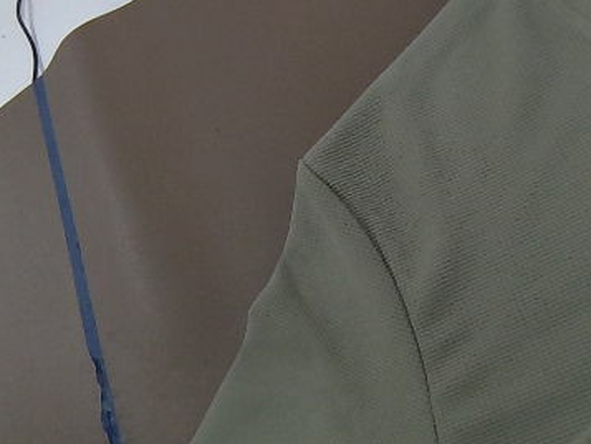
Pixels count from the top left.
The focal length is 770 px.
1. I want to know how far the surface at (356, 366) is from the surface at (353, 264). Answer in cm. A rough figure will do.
5 cm
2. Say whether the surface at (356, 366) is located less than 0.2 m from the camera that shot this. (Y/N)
N
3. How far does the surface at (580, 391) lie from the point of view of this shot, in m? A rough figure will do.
0.29 m
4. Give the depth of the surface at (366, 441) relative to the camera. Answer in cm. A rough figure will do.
34 cm
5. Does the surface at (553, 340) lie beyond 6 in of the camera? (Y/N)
Y
